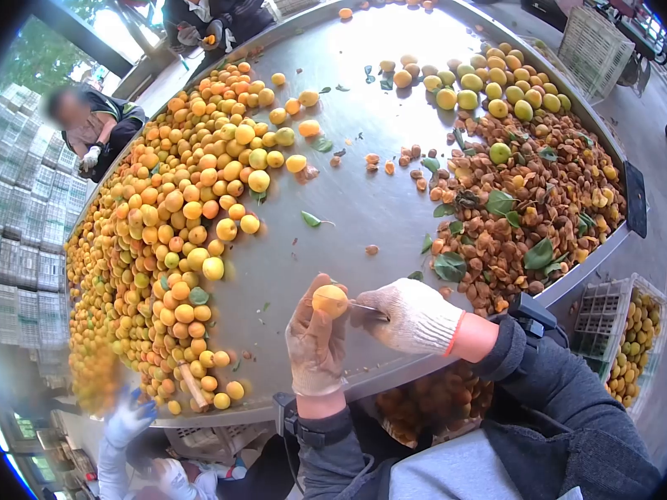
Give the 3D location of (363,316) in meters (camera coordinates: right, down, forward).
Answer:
(0.034, 0.077, 0.287)

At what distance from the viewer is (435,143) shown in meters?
0.442

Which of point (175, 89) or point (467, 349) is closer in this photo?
point (467, 349)

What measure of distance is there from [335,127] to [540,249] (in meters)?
0.465

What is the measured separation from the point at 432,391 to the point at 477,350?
0.364 meters

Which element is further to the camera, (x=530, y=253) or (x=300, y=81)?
(x=300, y=81)

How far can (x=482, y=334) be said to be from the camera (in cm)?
22.2

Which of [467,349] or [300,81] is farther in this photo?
[300,81]

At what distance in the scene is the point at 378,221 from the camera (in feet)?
1.444

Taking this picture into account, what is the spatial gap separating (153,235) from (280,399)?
1.541 feet

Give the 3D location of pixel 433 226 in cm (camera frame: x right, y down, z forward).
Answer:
(16.7, -3.9, 40.7)

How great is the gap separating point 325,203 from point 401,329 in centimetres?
29.2

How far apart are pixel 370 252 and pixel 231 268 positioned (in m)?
0.293

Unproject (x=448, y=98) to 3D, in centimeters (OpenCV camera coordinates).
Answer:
(22.7, -30.5, 41.0)

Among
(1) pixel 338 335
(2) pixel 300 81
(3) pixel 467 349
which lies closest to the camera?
(3) pixel 467 349

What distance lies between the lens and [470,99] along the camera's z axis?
408 mm

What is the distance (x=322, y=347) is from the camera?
0.865 feet

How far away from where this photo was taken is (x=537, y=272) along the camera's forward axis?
0.316m

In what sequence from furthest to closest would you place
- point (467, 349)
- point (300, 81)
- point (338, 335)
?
point (300, 81), point (338, 335), point (467, 349)

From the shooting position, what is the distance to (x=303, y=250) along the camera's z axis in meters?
0.472

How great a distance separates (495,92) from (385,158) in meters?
0.310

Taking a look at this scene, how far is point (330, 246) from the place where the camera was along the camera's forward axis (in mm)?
458

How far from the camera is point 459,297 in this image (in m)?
0.372
